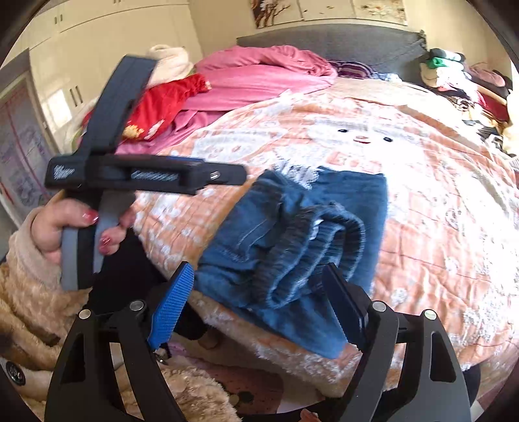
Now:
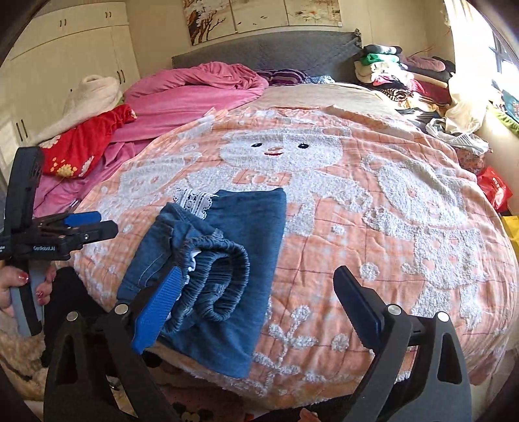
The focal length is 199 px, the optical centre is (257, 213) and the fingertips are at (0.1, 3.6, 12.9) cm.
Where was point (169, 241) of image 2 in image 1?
[278, 206]
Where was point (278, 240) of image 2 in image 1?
[383, 222]
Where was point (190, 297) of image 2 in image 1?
[306, 268]
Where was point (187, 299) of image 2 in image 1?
[301, 269]
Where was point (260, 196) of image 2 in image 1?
[365, 178]
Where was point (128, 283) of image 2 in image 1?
[221, 247]
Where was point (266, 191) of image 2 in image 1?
[369, 174]
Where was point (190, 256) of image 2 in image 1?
[314, 223]
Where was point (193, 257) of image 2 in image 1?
[316, 224]
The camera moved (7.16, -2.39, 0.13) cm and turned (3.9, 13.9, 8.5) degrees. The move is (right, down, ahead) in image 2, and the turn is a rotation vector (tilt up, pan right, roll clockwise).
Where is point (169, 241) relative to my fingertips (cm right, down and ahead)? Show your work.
In image 1: (278, 206)
Lens distortion: too large to triangulate
Depth ≈ 21.3 cm
Right of the camera ≈ -10.2 cm
Down from the camera ≈ 3.2 cm
From the fingertips = (right, down, depth) - fingertips = (-10.2, 3.2, 21.3) - (0.1, 3.6, 12.9) = (-10.3, -0.4, 8.4) cm
Between the fingers? no
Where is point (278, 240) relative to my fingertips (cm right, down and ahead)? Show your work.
In image 1: (383, 222)
Lens distortion: too large to triangulate
Depth ≈ 22.8 cm
Right of the camera = (x - centre x) * depth / focal length = (278 - 257) * 22.8 / 199 = 2.4 cm
Down from the camera = (y - centre y) * depth / focal length = (240 - 213) * 22.8 / 199 = 3.1 cm
From the fingertips = (right, down, depth) - fingertips = (2.4, 3.1, 22.8) - (0.1, 3.6, 12.9) = (2.3, -0.5, 9.9) cm
Between the fingers? no
